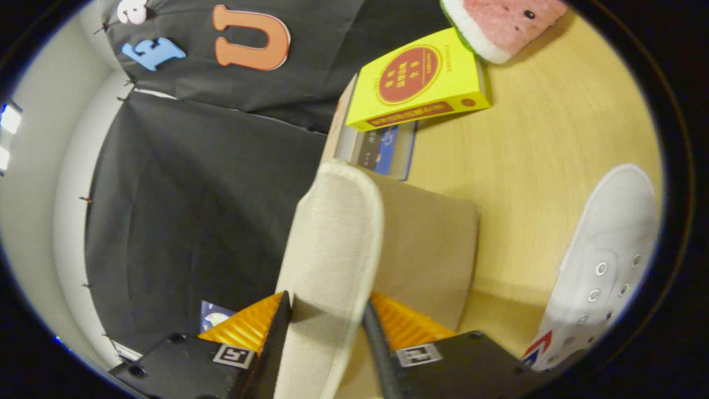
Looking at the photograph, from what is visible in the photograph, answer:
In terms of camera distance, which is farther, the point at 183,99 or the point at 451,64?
the point at 183,99

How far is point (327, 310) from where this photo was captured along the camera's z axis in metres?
0.12

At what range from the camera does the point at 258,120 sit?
0.89 metres

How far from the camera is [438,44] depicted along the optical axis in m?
0.25

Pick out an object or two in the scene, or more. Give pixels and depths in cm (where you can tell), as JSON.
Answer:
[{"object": "box lid", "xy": [331, 266], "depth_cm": 12.7}, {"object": "white shoe", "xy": [604, 266]}]

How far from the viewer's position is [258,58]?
57.7cm

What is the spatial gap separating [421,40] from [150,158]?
1245 millimetres

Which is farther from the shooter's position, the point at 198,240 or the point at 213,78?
the point at 198,240

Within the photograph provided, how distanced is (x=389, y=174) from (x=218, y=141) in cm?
86.0

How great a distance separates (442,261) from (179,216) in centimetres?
111.4

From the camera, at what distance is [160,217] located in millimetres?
796

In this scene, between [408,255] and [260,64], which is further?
[260,64]

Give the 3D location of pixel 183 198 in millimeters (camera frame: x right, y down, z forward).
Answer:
(-793, -2, 836)

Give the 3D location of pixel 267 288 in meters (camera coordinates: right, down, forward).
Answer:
(-0.410, 0.504, 0.964)

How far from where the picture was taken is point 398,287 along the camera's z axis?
144mm

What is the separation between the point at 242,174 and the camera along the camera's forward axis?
0.91m

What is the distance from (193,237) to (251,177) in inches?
17.57

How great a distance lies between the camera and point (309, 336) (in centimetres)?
11.5
